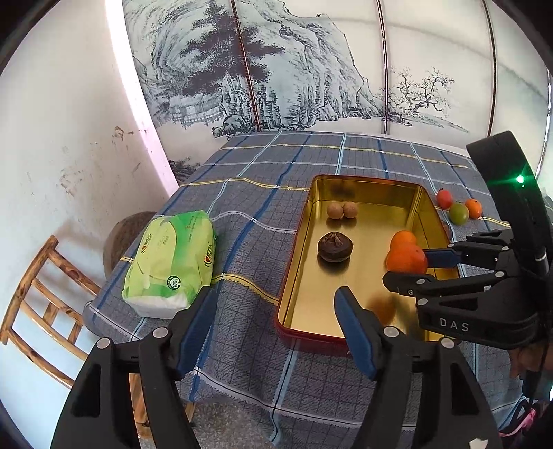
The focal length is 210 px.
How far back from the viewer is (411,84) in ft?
1.630

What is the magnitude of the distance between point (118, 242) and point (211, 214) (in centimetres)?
67.9

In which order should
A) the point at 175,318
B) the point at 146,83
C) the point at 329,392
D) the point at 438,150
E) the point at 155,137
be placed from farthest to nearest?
the point at 155,137 > the point at 146,83 > the point at 438,150 > the point at 329,392 > the point at 175,318

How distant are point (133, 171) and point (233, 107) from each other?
54.7 cm

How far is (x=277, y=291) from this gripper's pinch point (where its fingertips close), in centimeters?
10.4

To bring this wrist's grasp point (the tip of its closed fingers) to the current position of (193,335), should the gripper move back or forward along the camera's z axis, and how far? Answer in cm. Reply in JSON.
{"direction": "back", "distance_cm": 5.3}

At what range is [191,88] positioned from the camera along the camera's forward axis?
646 mm

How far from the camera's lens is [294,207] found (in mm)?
338

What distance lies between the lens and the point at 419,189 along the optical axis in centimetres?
26.0

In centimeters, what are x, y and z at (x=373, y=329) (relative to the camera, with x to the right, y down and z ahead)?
(4.1, 3.9, 7.5)

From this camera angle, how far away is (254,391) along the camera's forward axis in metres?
0.142

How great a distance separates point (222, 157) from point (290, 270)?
1.501ft

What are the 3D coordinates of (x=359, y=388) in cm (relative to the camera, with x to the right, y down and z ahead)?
(7.5, 13.6, 14.1)

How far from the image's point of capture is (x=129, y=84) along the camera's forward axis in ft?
1.992

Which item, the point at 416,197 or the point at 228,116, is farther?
the point at 228,116

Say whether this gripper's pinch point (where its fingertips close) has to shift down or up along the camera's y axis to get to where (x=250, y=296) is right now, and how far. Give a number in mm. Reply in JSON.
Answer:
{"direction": "down", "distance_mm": 28}

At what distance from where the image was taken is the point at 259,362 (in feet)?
0.552

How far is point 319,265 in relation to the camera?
0.249 meters

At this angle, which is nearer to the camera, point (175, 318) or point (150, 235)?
point (175, 318)

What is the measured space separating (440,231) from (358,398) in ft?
0.671

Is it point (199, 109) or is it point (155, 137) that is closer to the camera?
point (199, 109)

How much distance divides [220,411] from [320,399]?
92 mm

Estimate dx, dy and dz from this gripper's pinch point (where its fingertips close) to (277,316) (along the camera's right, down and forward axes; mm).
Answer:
(2, 29, 26)

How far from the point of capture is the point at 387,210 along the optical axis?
0.299m

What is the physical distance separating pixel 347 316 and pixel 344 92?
0.772 metres

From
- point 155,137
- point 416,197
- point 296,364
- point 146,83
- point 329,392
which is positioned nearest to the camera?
point 329,392

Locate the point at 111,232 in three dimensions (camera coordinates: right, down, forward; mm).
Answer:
(-695, -8, 711)
